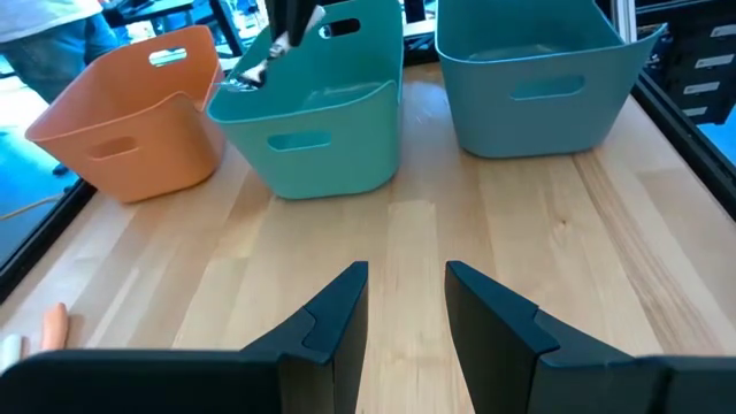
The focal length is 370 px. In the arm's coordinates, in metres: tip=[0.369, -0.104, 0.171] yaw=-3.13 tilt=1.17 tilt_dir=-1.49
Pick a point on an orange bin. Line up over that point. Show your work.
Orange bin: at (127, 128)
Going straight down, the gripper lands: below the image
Error right in the image ≈ -0.295 m
Error up in the image ≈ 0.289 m
Image right, in the arm's axes = (cos(yaw), sin(yaw)) = (cos(-3.13), sin(-3.13)) = (-1.000, -0.012)
Image up, in the arm's axes = (-sin(yaw), cos(yaw)) = (0.012, -1.000)
Move = error right × image right + error up × image up = -0.295 × (-1.000, -0.012) + 0.289 × (0.012, -1.000) = (0.298, -0.285) m
New position = tip + move = (0.369, -0.104) + (0.298, -0.285) = (0.667, -0.389) m
Length of the move = √(0.298² + (-0.285)²) = 0.412 m
Already lined up (within 0.02 m)? 0.412 ≥ 0.02, so no
